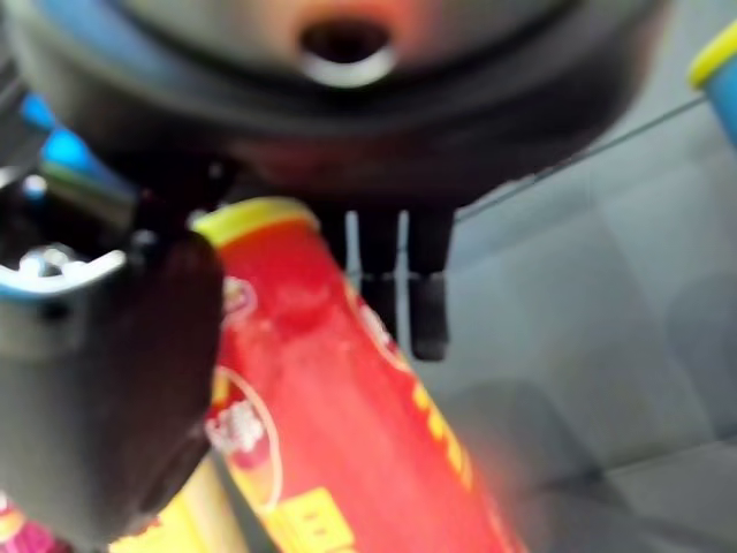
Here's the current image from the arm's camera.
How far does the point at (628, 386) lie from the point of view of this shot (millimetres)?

Roughly 228 millimetres

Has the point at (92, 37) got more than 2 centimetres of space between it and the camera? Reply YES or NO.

YES

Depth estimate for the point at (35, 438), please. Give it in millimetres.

Roughly 59 millimetres

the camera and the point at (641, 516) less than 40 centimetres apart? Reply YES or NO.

YES

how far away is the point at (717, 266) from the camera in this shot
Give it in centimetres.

Roughly 21.5 centimetres

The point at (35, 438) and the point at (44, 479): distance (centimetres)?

Roughly 2.0 centimetres

